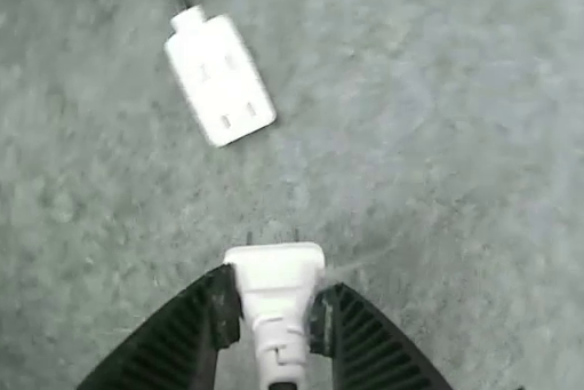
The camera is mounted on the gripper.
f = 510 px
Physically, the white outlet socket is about 6 cm in length.
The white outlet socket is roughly 3 cm across.
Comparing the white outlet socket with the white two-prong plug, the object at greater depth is the white outlet socket.
